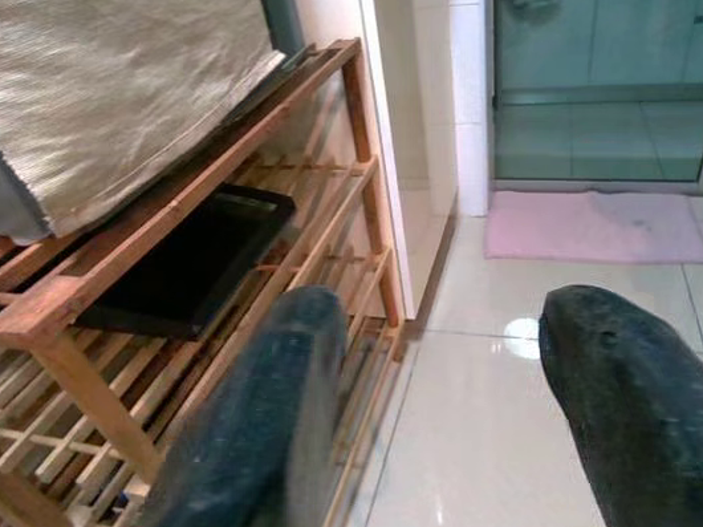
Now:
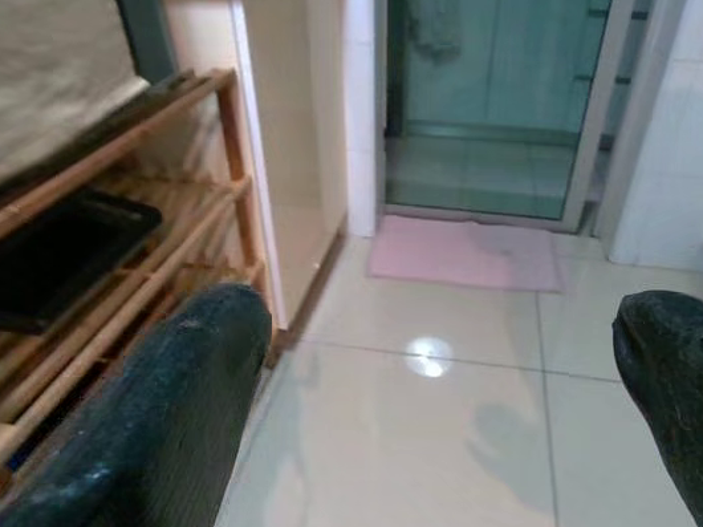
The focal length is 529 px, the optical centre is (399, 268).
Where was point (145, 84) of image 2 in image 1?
[281, 57]
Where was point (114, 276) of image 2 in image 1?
[258, 273]
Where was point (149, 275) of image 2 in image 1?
[295, 269]
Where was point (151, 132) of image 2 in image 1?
[291, 110]
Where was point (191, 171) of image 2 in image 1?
[313, 156]
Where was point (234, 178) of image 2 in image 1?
[360, 159]
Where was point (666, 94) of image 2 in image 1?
out of view
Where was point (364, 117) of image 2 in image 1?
[474, 86]
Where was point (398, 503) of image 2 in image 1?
[562, 507]
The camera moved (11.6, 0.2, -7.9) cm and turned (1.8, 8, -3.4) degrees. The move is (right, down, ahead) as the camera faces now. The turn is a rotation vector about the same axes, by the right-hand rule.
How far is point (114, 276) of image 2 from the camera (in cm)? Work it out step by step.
Match in image 1: (258, 273)
Lens distortion: small
With the camera's turn undone = (258, 273) rotated by (-1.8, -8, 3.4) degrees = (175, 279)
Parallax in x = 175 - 114 = 61 px
Pixels from centre = 175 - 399 = -224 px
Depth = (focal length × move right - pixels from centre × move ahead) / parallax = (529 × 11.6 - (-224) × (-7.9)) / 61 = (6136.4 - 1769.6) / 61 = 4366.8 / 61 = 71.6 cm
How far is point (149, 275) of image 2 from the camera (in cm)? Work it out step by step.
Match in image 1: (295, 269)
Lens distortion: small
With the camera's turn undone = (295, 269) rotated by (-1.8, -8, 3.4) degrees = (215, 277)
Parallax in x = 215 - 149 = 66 px
Pixels from centre = 215 - 399 = -184 px
Depth = (focal length × move right - pixels from centre × move ahead) / parallax = (529 × 11.6 - (-184) × (-7.9)) / 66 = (6136.4 - 1453.6) / 66 = 4682.8 / 66 = 71.0 cm
